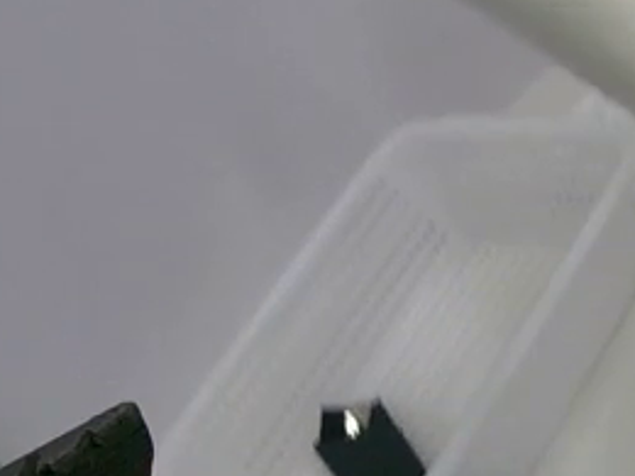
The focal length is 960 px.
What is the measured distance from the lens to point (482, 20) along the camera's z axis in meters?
0.858

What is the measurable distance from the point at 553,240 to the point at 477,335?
0.092 m

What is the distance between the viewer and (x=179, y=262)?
0.844 m

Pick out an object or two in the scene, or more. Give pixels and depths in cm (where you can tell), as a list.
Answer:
- white mesh tray [455,242]
- black bar [372,467]: 65.1 cm

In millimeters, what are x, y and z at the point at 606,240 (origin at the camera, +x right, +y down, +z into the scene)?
(181, 1, 581)

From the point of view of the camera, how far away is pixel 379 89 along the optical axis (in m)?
0.849

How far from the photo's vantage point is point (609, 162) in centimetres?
60.8

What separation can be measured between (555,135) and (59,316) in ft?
1.443

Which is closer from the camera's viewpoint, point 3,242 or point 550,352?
point 550,352

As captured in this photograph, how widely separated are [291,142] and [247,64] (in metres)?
0.077

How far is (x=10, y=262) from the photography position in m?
0.797

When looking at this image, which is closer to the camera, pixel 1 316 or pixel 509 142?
pixel 509 142

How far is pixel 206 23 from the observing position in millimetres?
780

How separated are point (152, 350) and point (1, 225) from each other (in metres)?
0.169

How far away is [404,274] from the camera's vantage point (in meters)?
0.778

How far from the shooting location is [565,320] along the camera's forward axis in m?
0.570

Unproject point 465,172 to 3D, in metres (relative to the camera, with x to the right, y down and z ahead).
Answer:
(0.116, -0.051, 0.740)

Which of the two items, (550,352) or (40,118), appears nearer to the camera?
(550,352)
